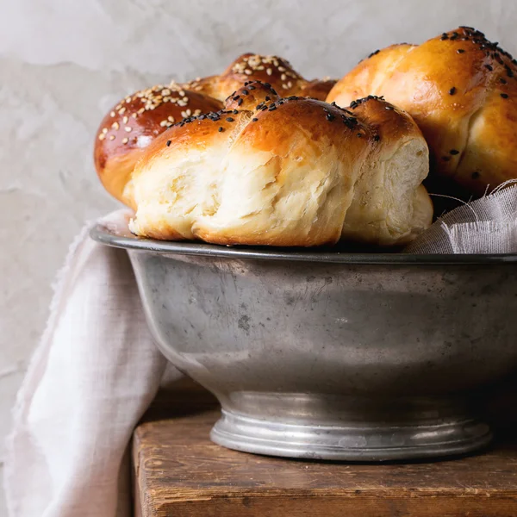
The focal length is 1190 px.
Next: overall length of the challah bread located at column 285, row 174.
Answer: 5.4 in
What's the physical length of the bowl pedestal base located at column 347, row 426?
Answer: 5.3 in
